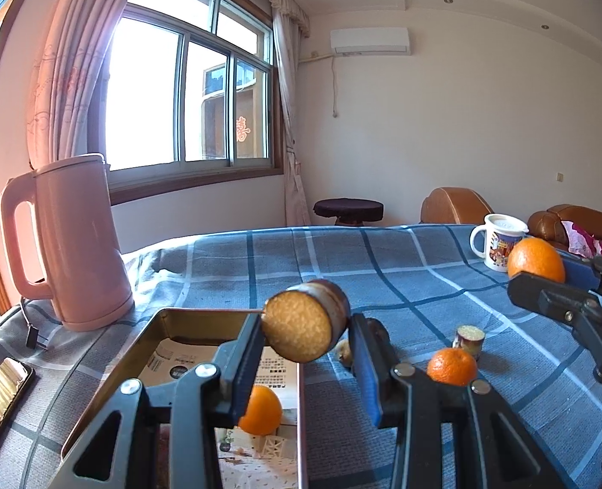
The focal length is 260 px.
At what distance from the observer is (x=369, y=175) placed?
8.164 feet

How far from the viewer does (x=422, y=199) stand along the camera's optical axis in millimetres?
2364

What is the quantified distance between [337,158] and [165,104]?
176.4 centimetres

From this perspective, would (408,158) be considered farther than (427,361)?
Yes

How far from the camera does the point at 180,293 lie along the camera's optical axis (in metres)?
0.355

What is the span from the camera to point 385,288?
1.258ft

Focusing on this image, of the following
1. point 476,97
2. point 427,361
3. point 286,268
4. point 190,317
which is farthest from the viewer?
point 476,97

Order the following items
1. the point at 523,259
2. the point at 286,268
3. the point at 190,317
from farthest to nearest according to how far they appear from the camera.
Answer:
the point at 286,268 → the point at 190,317 → the point at 523,259

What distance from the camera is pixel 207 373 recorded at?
73mm

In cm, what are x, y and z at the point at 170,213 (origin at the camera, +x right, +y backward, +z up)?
(-69.1, -126.0, 17.0)

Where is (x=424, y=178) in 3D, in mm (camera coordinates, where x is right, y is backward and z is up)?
(1198, -2301, 657)

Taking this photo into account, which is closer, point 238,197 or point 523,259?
point 523,259

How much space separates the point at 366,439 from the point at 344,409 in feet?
0.115

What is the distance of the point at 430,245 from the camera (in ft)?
1.573

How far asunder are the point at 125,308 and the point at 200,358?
17.4 centimetres

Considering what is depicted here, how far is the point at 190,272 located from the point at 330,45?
9.356 ft

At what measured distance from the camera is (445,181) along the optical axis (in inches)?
87.77

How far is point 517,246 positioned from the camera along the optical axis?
10.9 cm

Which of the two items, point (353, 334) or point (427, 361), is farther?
point (427, 361)

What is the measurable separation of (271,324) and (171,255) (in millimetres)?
372

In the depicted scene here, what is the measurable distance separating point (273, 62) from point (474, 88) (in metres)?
1.990

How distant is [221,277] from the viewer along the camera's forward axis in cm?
39.5

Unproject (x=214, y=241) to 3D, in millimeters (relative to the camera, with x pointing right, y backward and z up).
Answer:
(-153, -447, 7)
